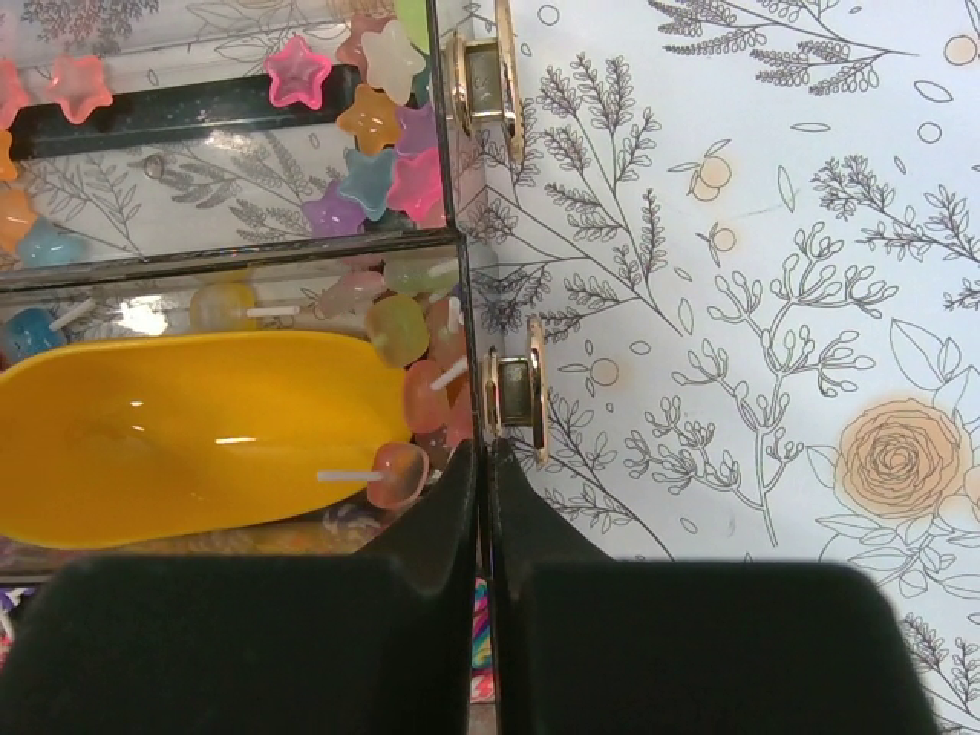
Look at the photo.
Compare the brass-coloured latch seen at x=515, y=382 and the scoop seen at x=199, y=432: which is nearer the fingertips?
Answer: the brass-coloured latch
